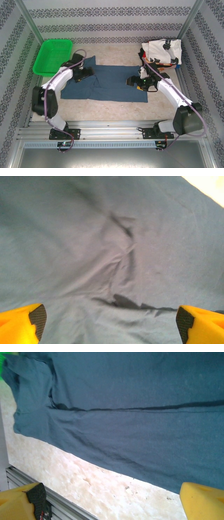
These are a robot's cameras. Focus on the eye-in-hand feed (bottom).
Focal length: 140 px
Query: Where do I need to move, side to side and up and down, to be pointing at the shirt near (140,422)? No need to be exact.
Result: right 4 cm / up 0 cm
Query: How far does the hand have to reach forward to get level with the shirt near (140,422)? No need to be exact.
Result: about 14 cm
